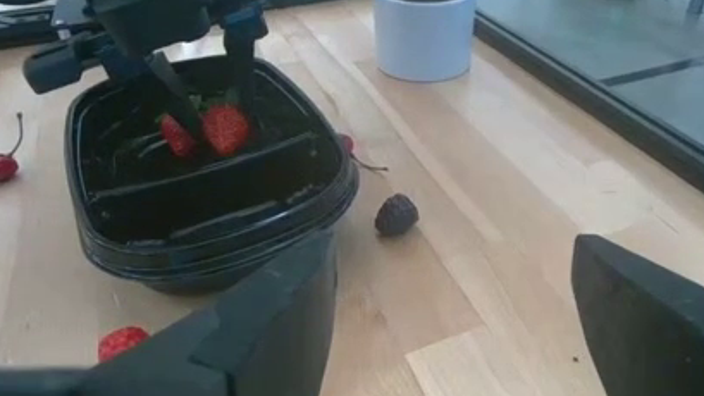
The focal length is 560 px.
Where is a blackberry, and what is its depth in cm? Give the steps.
Location: (396, 217)
Opposite edges: (379, 233), (411, 201)
Span in pixels = √((411 − 379)² + (233 − 201)²) = 45 px
Actual span ≈ 2.8 cm
Distance = focal length × actual span / span in pixels = 560 × 2.8 / 45 = 34.8 cm
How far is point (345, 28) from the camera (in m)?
0.65
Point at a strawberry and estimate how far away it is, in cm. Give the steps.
Location: (224, 119)
Opposite edges: (210, 142), (241, 112)
Span in pixels = √((241 − 210)² + (142 − 112)²) = 43 px
Actual span ≈ 3.0 cm
Distance = focal length × actual span / span in pixels = 560 × 3.0 / 43 = 39.1 cm
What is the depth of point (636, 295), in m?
0.08
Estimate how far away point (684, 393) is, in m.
0.07
